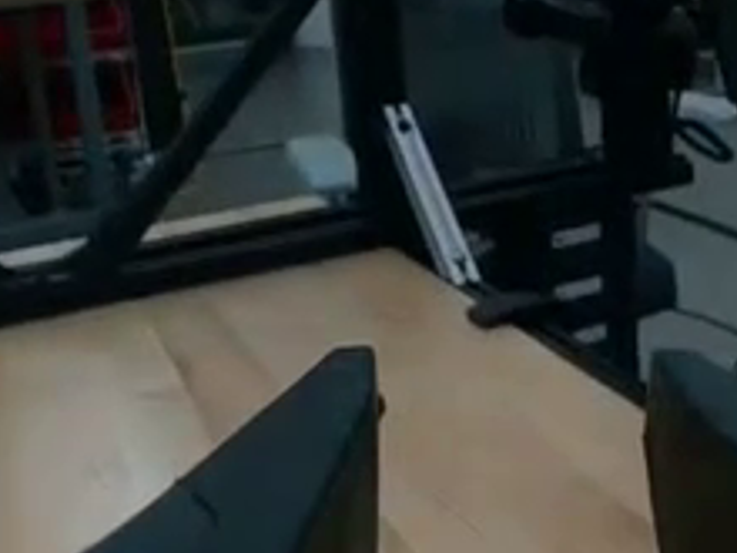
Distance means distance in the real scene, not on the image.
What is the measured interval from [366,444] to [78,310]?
0.699 meters

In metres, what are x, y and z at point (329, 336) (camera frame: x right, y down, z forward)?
(-0.022, 0.036, 0.676)

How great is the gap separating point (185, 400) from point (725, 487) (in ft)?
1.786

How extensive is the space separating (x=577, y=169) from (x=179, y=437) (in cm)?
45.6

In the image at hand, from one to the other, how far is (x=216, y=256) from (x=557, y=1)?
0.390 metres

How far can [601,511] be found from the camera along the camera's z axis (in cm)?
46.2

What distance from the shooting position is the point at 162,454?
1.816 feet

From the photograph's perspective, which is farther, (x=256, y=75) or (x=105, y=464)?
(x=256, y=75)

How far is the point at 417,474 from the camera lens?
509 mm

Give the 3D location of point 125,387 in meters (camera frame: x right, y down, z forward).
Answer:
(-0.137, 0.062, 0.635)

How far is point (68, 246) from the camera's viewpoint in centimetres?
78.8

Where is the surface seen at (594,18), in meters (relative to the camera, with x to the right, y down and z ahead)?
(0.196, -0.222, 0.912)

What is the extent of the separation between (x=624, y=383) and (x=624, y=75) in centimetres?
41.9

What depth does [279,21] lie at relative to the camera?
0.770m

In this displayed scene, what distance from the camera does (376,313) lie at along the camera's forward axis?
705mm

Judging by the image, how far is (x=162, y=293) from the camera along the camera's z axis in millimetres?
780

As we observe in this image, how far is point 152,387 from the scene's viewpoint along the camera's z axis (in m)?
0.631

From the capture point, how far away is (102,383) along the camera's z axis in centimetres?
64.4

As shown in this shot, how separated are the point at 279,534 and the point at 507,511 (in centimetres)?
41.5
